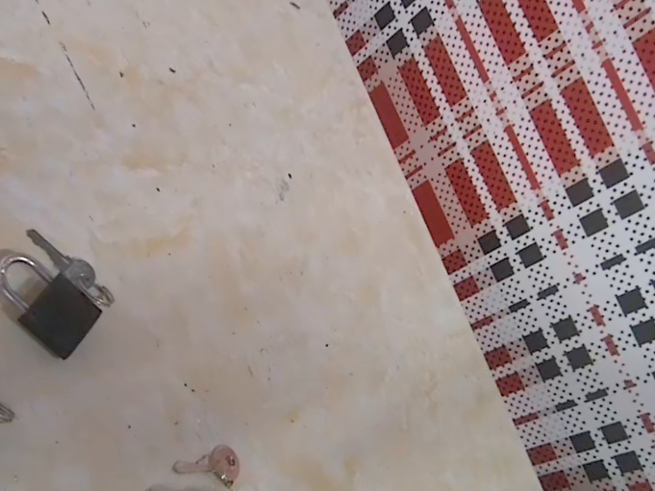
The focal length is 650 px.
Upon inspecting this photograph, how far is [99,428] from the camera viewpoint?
0.311 m

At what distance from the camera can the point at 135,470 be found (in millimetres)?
315

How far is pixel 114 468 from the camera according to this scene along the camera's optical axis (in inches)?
12.11

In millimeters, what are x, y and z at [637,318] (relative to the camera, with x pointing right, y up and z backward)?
(295, -69, -625)

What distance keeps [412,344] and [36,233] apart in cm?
32.1

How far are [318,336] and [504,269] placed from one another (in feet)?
0.989

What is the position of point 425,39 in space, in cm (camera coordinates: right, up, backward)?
(10.2, 19.6, -71.7)

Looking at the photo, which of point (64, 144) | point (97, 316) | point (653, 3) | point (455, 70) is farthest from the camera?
point (455, 70)

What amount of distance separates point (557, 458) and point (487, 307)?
0.168 metres

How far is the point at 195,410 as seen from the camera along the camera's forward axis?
35.8cm

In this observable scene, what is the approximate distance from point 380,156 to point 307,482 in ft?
1.117

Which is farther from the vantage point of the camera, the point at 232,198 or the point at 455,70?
the point at 455,70

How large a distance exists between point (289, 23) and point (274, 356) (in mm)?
325

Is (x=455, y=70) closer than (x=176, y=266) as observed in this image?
No

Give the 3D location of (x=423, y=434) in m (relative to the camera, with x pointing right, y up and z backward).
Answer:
(0.077, -0.143, -0.507)

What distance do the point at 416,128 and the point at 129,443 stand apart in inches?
19.81

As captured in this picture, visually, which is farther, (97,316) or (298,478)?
(298,478)

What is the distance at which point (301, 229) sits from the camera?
503 millimetres

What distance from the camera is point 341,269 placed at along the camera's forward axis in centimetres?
52.2

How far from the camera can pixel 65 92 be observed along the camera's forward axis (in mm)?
391

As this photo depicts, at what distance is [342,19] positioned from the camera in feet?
2.523

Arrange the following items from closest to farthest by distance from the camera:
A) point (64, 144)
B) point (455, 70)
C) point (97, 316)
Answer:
point (97, 316) < point (64, 144) < point (455, 70)

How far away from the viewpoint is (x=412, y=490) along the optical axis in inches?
18.39
